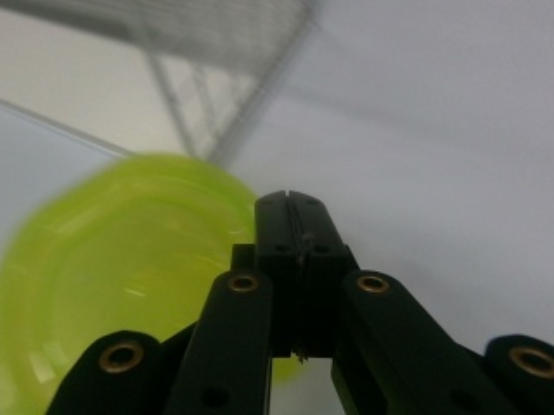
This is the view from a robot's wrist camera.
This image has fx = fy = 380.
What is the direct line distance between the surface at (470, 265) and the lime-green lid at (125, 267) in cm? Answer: Roughly 15.6 centimetres.
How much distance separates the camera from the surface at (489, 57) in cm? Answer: Roughly 24.2 centimetres.
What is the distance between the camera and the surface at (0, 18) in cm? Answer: I'd estimate 27.5 centimetres.
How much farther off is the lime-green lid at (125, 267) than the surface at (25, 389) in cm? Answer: By about 3.8 centimetres.
